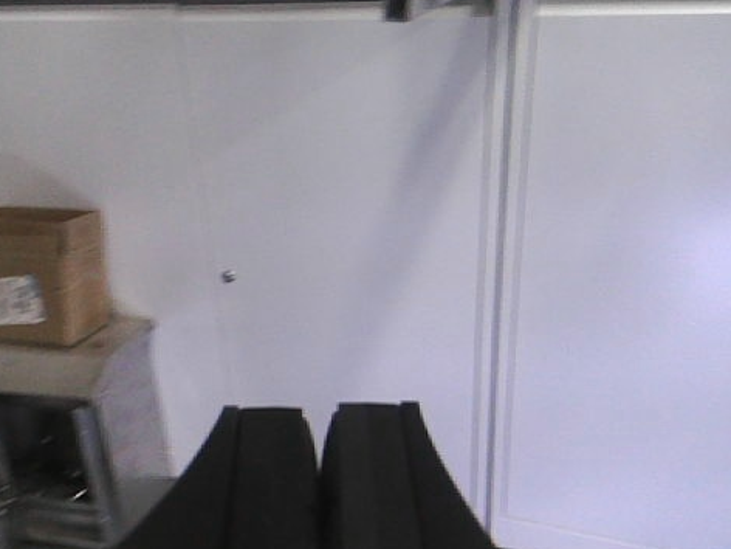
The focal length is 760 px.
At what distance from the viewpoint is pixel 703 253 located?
1.01 meters

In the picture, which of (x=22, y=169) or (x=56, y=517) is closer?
(x=22, y=169)

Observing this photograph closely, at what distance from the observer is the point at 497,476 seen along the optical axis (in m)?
1.30

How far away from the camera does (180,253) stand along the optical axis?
4.300 ft

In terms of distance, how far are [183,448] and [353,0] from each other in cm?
96.4

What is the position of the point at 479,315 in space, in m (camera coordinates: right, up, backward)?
(0.172, -0.062, -1.169)

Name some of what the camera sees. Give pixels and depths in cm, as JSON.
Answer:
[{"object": "grey stand", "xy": [27, 359], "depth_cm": 129.5}]

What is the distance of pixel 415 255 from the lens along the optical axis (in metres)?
1.16

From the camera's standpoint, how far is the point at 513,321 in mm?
1152

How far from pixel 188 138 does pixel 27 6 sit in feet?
1.08

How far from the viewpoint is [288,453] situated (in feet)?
0.34

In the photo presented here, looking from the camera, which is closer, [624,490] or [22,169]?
[624,490]

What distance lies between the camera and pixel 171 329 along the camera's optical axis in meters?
1.41

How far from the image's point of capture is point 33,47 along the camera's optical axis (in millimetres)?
1212

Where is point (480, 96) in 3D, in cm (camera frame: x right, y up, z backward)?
(15.1, 23.2, -101.1)

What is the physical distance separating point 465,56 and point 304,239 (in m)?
0.39

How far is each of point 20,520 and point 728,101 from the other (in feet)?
4.56

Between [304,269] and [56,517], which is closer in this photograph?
[304,269]
